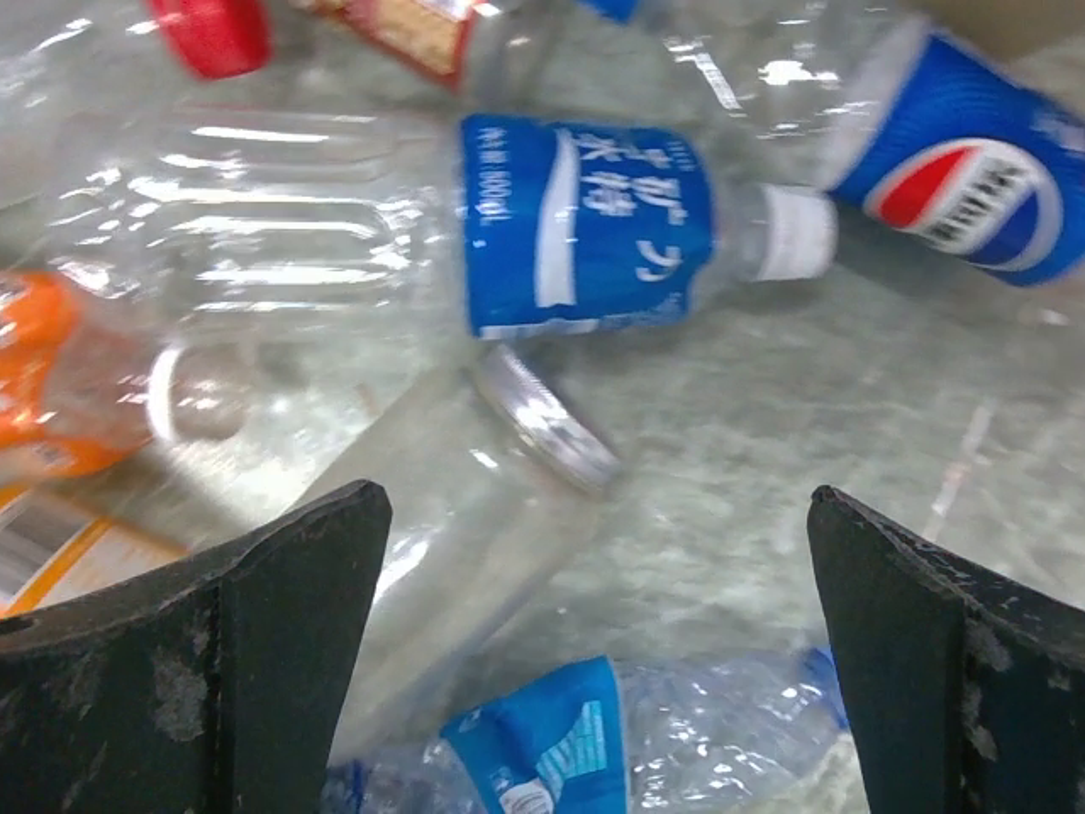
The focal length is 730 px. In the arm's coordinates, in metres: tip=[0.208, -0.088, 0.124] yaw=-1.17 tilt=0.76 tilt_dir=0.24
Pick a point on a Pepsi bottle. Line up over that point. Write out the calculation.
Pepsi bottle: pixel (863, 105)
Where the gripper would land: (559, 415)
Error right in the picture ≈ 0.082 m
Error up in the picture ≈ 0.097 m
Picture right, in the arm's axes = (cos(yaw), sin(yaw)) = (cos(-1.17), sin(-1.17)) = (0.390, -0.921)
Picture up, in the arm's axes = (-sin(yaw), cos(yaw)) = (0.921, 0.390)
Move = error right * picture right + error up * picture up = 0.082 * (0.390, -0.921) + 0.097 * (0.921, 0.390) = (0.121, -0.038) m
Goal = tip + move = (0.208, -0.088) + (0.121, -0.038) = (0.329, -0.126) m
Distance to move = sqrt(0.121^2 + (-0.038)^2) = 0.127 m
Already lined up (within 0.02 m)? 0.127 >= 0.02, so no
